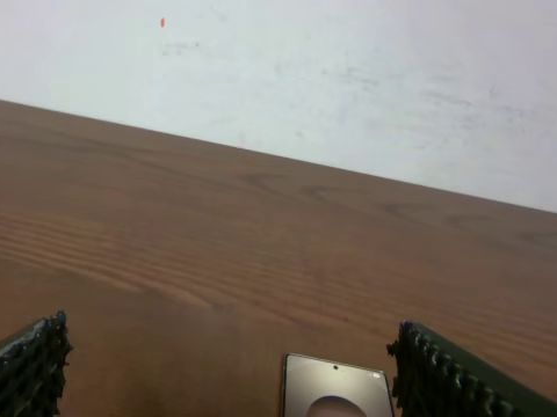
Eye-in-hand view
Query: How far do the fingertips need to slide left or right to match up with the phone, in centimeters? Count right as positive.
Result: 6.5
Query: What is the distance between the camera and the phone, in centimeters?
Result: 26.4
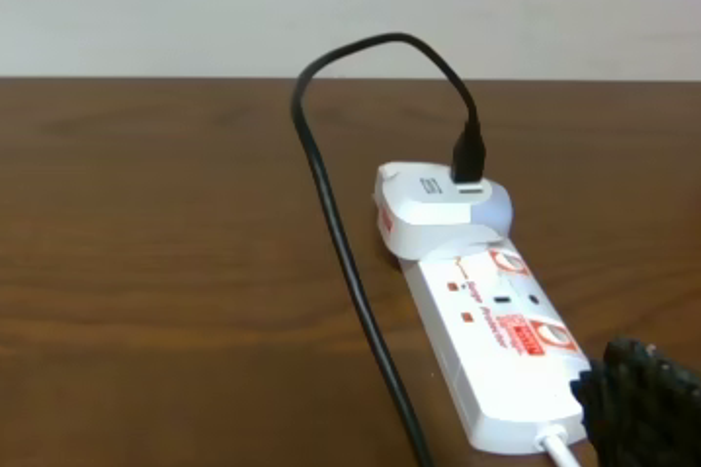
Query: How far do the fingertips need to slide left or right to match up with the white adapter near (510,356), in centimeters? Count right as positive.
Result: 11.4
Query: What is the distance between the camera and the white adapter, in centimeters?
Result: 28.9
